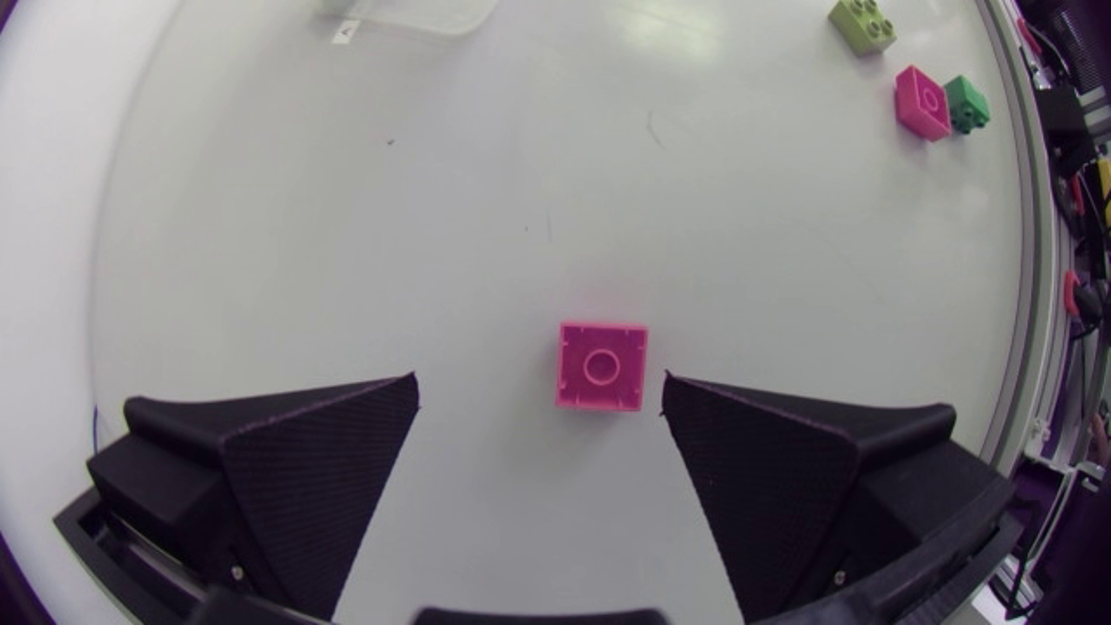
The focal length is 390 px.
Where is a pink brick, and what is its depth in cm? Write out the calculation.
Position in the image: (603, 348)
Opposite edges: (599, 408), (604, 323)
Span in the image = √((604 - 599)² + (408 - 323)²) = 85 px
Physical span ≈ 3.2 cm
Distance from the camera = focal length × physical span / span in the image = 390 × 3.2 / 85 = 14.7 cm
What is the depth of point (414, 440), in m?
0.170
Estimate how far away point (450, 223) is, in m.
0.169
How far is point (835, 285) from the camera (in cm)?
14.4
